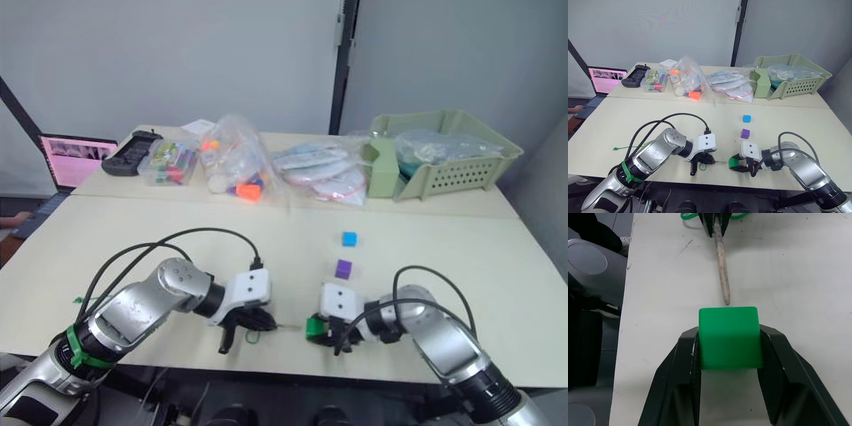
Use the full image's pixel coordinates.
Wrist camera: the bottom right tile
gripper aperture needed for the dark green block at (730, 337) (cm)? 2.7 centimetres
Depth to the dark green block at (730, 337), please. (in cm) 7.8 centimetres
